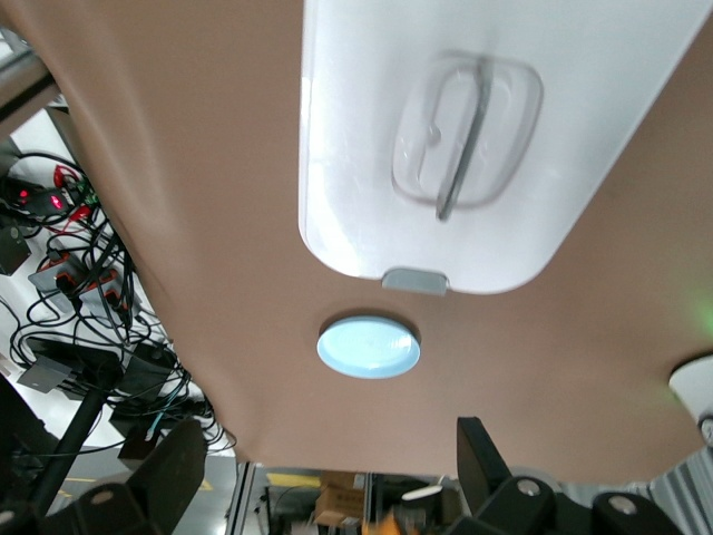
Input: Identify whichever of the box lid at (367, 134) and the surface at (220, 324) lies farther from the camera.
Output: surface at (220, 324)
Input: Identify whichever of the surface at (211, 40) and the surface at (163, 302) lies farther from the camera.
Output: surface at (163, 302)
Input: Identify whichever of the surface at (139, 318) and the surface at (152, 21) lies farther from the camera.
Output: surface at (139, 318)
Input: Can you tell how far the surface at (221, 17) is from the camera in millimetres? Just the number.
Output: 411
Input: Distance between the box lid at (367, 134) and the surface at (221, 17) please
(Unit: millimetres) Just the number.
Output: 216
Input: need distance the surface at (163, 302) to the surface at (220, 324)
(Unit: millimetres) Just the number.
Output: 106
